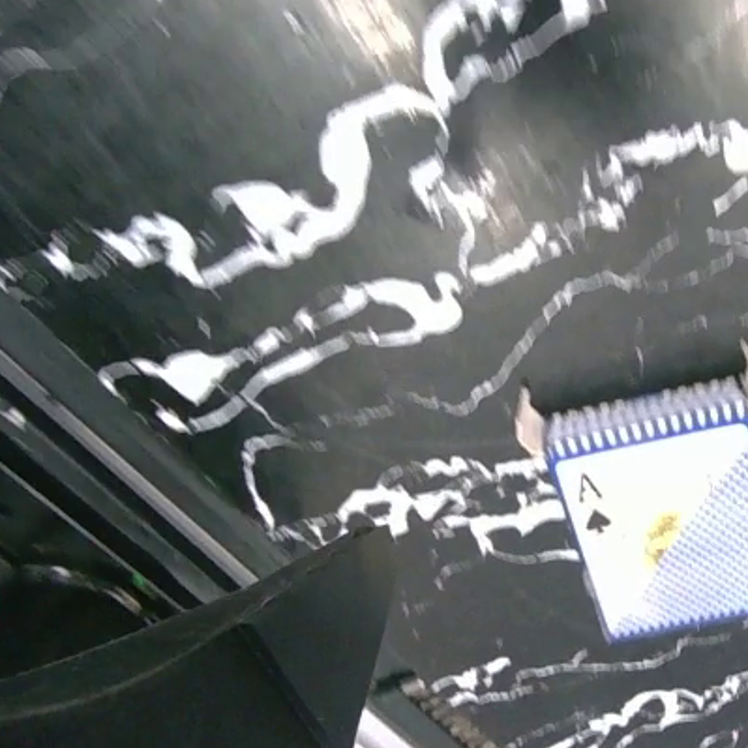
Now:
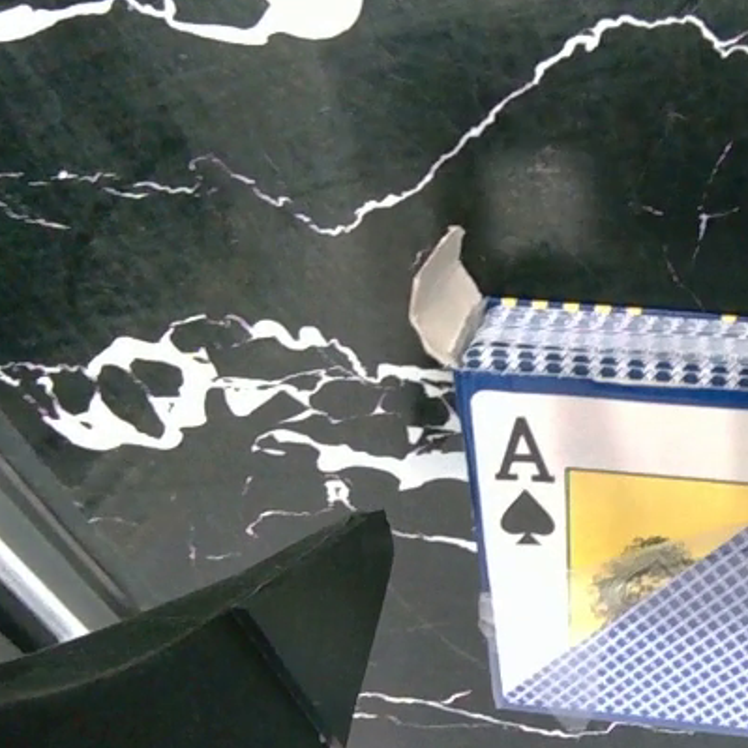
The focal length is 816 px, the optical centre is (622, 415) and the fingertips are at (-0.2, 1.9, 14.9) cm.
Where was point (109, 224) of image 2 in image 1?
[347, 436]
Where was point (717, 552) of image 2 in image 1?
[697, 514]
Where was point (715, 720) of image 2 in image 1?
[731, 612]
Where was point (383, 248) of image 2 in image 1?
[490, 409]
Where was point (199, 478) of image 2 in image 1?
[406, 563]
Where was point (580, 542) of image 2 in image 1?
[628, 527]
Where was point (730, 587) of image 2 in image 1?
[710, 526]
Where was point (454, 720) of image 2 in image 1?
[581, 675]
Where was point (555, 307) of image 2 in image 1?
[581, 410]
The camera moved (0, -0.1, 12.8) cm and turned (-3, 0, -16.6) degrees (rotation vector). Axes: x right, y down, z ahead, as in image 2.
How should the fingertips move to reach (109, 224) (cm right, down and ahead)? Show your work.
Same point in image 1: (347, 436)
Lens distortion: small
Corrected for the turn = (347, 436) rotated by (3, 0, 16.6) degrees = (358, 314)
Parallax in x = 358 − 109 = 249 px
Pixels from centre = 358 − 622 = -264 px
Depth = (focal length × move right − pixels from centre × move ahead) ÷ parallax = (816 × 0 − (-264) × 12.8) ÷ 249 = (0 − (-3379.2)) ÷ 249 = 3379.2 ÷ 249 = 13.6 cm
Right of the camera ≈ -8.7 cm
Down from the camera ≈ -3.2 cm
Offset = (right, down, depth) − fingertips = (-8.7, -3.2, 13.6) − (-0.2, 1.9, 14.9) = (-8.5, -5.1, -1.3) cm
Between the fingers? no
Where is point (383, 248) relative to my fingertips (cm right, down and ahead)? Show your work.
Same point in image 1: (490, 409)
Lens distortion: small
Corrected for the turn = (490, 409) rotated by (3, 0, 16.6) degrees = (503, 329)
Parallax in x = 503 − 383 = 120 px
Pixels from centre = 503 − 622 = -119 px
Depth = (focal length × move right − pixels from centre × move ahead) ÷ parallax = (816 × 0 − (-119) × 12.8) ÷ 120 = (0 − (-1523.2)) ÷ 120 = 1523.2 ÷ 120 = 12.7 cm
Right of the camera = (x − centre x) × depth ÷ focal length = (383 − 622) × 12.7 ÷ 816 = -3.7 cm
Down from the camera = (y − centre y) × depth ÷ focal length = (248 − 415) × 12.7 ÷ 816 = -2.6 cm
Offset = (right, down, depth) − fingertips = (-3.7, -2.6, 12.7) − (-0.2, 1.9, 14.9) = (-3.5, -4.5, -2.2) cm
Between the fingers? no
